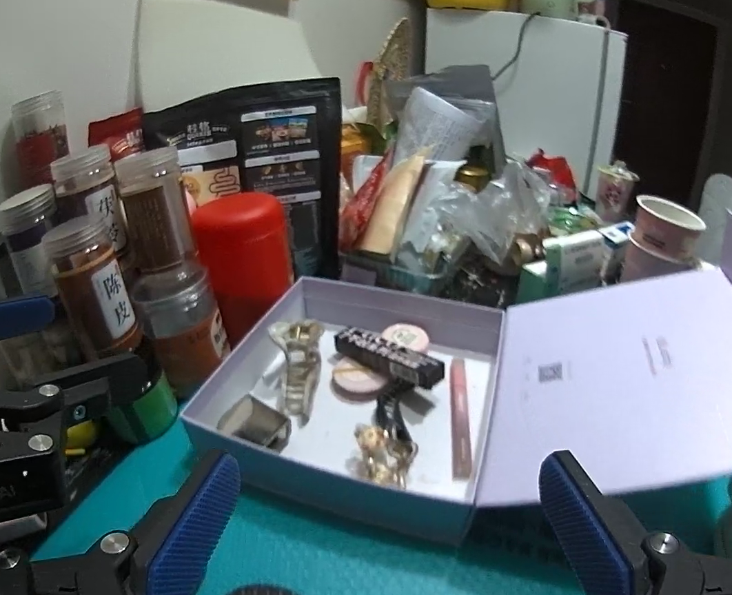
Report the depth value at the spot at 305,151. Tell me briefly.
Maybe 47.4 cm.
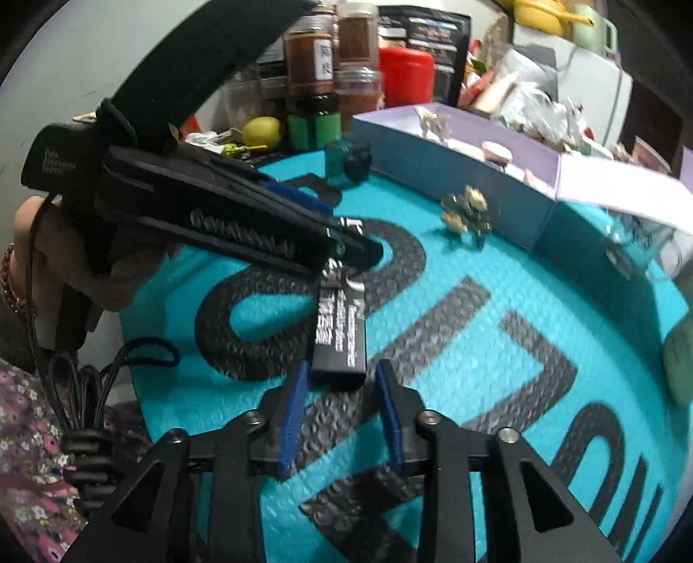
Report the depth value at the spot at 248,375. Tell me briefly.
Maybe 13.1 cm.
